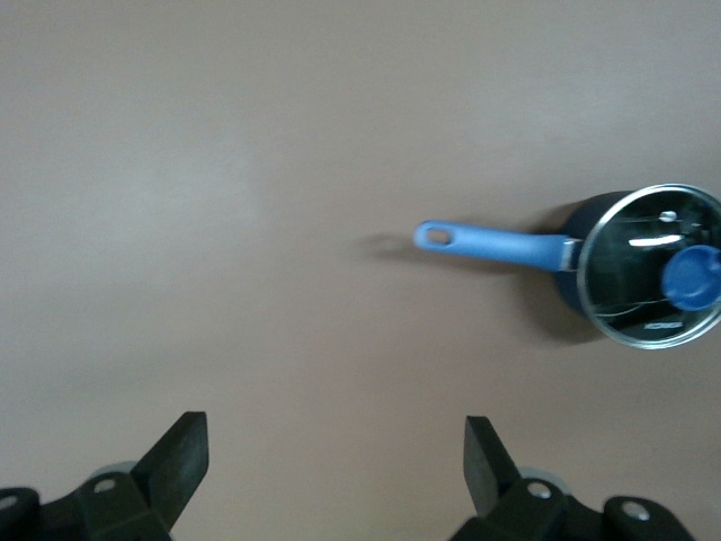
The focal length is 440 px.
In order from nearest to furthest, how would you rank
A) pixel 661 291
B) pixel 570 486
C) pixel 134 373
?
pixel 661 291 → pixel 134 373 → pixel 570 486

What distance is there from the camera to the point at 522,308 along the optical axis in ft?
1.772

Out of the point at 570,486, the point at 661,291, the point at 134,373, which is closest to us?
the point at 661,291

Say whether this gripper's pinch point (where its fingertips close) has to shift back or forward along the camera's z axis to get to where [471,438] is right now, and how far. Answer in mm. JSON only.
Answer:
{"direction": "back", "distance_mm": 22}

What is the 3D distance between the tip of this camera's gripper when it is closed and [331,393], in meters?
0.403

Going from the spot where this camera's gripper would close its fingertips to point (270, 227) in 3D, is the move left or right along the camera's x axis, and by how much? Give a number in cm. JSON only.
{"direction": "left", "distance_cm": 10.0}

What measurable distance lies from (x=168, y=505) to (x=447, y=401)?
477 millimetres

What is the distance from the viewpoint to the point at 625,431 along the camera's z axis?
1.877 ft

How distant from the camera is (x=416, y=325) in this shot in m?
0.542

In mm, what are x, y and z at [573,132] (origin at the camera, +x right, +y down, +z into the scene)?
(243, -166, 503)

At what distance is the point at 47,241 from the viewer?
0.517m

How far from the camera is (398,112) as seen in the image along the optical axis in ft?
1.630

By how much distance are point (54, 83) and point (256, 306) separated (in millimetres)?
335

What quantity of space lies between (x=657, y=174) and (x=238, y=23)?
1.679 ft

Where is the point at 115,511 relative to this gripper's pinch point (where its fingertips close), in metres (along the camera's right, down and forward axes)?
(-0.044, -0.011, -0.070)

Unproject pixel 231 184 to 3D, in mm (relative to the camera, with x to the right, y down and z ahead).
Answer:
(-154, -106, 508)

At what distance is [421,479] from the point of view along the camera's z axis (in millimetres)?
580

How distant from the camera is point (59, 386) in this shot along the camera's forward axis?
0.549 meters

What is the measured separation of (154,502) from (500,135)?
0.495 metres

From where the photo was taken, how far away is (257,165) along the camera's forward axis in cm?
50.5

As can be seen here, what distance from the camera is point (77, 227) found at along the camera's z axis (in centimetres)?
51.4

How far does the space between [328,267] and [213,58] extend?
26.8cm

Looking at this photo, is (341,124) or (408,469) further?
(408,469)

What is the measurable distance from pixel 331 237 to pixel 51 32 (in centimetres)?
37.9

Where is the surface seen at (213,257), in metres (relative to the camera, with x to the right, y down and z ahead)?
(-0.180, -0.021, 0.522)

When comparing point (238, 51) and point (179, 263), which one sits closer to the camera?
point (238, 51)

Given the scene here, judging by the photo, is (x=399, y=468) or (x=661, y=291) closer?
(x=661, y=291)
